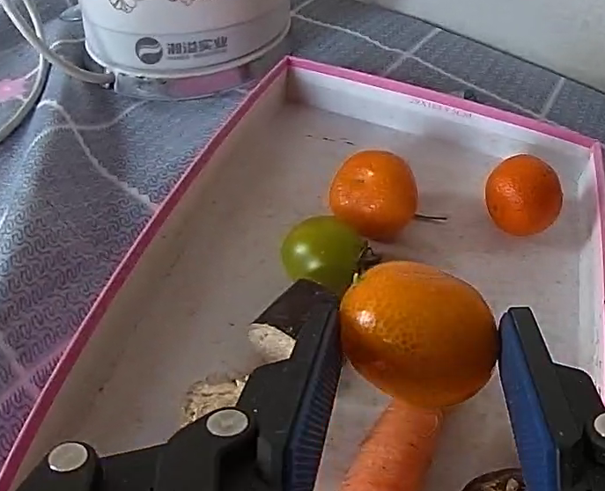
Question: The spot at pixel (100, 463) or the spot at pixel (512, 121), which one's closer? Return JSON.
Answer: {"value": "spot at pixel (100, 463)"}

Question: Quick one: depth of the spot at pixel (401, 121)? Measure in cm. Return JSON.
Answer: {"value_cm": 30}

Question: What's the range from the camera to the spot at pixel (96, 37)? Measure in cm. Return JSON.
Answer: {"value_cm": 31}

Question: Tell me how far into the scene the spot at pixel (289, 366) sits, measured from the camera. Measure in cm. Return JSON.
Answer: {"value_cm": 10}

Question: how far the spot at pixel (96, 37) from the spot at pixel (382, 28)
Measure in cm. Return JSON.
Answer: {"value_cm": 21}

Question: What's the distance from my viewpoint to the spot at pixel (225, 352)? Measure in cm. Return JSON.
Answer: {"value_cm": 21}

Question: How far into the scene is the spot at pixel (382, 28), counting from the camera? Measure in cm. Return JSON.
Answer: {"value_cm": 39}

